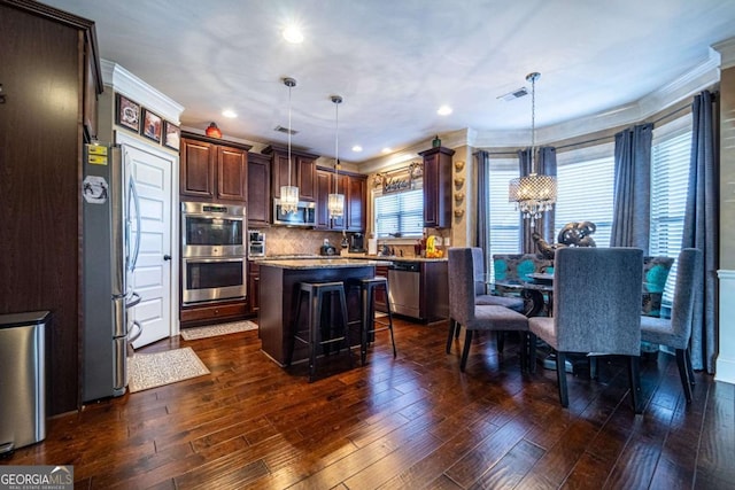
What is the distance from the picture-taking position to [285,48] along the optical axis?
8.34ft

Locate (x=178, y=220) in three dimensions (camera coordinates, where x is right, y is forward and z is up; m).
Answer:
(-2.38, 3.78, 0.30)

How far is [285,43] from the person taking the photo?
2.47 metres

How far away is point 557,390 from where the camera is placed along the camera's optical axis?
2.32 meters

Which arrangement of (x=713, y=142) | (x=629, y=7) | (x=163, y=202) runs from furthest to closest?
(x=163, y=202), (x=713, y=142), (x=629, y=7)

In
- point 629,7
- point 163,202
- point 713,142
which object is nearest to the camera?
point 629,7

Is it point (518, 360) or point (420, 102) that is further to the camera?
point (420, 102)

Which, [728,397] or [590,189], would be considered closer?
[728,397]

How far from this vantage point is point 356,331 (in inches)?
128

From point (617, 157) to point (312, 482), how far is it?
4425mm

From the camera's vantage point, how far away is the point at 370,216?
6141mm

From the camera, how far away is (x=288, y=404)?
2104 mm

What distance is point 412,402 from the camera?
7.01 ft

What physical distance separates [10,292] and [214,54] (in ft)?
7.43

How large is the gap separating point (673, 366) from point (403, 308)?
286 cm

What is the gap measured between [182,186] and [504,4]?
12.7ft

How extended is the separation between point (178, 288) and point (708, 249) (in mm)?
5509

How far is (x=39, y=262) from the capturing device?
1.86 meters

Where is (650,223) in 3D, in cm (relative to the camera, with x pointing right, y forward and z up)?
(313, 332, 24)

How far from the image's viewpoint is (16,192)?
5.92 feet

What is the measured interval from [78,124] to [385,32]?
223cm

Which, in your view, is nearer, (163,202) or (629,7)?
(629,7)

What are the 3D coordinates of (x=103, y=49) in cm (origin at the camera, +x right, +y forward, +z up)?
(-228, 260, 169)
